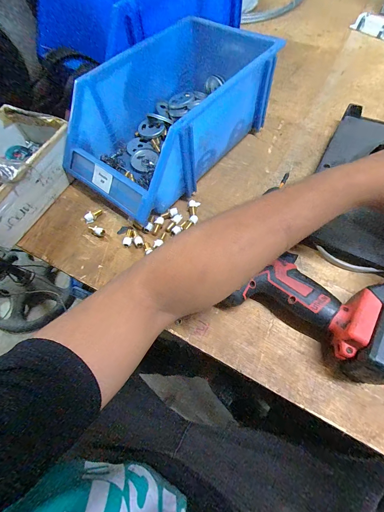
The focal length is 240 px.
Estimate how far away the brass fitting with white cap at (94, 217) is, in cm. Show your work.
Endpoints: (85, 221), (101, 209)
Real span ≈ 3.3 cm
Span in pixels = sqrt((101 - 85)^2 + (221 - 209)^2) = 20 px
Depth = focal length * real span / span in pixels = 240 * 3.3 / 20 = 39.6 cm
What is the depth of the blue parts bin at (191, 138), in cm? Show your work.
Endpoints: (110, 202), (281, 38)
Real span ≈ 38.3 cm
Span in pixels = sqrt((281 - 110)^2 + (202 - 38)^2) = 237 px
Depth = focal length * real span / span in pixels = 240 * 38.3 / 237 = 38.8 cm
